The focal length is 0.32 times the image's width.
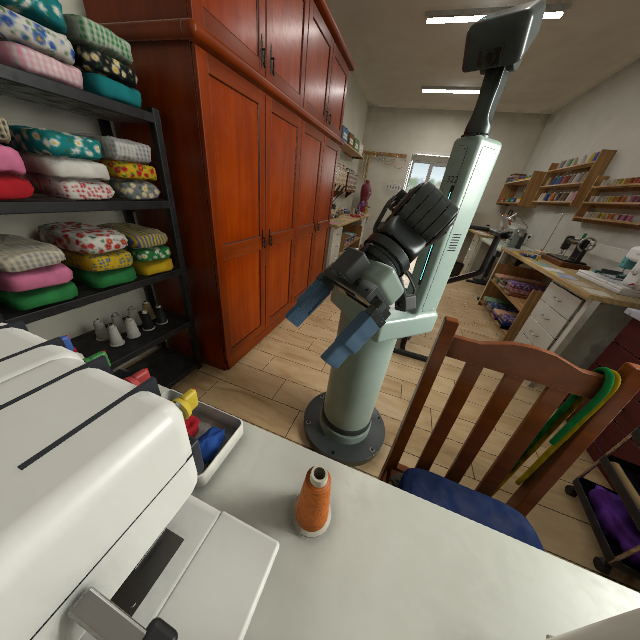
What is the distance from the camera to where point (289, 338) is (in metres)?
2.134

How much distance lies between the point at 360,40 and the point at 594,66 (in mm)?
2783

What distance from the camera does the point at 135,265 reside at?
113.6 centimetres

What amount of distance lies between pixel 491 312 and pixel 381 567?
3.454m

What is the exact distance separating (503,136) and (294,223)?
17.216 feet

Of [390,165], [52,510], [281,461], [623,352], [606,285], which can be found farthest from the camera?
[390,165]

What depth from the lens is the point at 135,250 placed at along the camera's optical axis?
1.098 meters

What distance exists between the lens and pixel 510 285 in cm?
268.7

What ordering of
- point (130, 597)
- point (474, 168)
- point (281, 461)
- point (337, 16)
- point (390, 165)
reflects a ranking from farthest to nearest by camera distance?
point (390, 165), point (337, 16), point (474, 168), point (281, 461), point (130, 597)

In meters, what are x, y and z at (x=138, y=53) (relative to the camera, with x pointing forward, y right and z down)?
(0.964, -0.745, -1.093)

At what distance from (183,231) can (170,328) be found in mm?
560

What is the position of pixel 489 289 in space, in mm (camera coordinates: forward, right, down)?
(3300, 2381, -428)

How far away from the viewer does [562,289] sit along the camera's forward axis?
6.217ft

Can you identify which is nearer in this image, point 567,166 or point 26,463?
point 26,463

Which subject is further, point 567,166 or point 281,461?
point 567,166

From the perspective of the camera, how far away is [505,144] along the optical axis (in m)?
4.562

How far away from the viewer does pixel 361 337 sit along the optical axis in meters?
0.275

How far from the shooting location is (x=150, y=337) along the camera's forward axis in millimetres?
1292

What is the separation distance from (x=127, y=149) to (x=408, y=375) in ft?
6.828

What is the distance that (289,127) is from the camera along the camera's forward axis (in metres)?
1.614

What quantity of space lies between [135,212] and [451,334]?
1.695 metres

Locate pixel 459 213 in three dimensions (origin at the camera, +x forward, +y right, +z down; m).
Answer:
(0.677, 0.402, -0.307)

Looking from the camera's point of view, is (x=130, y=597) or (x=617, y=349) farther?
(x=617, y=349)
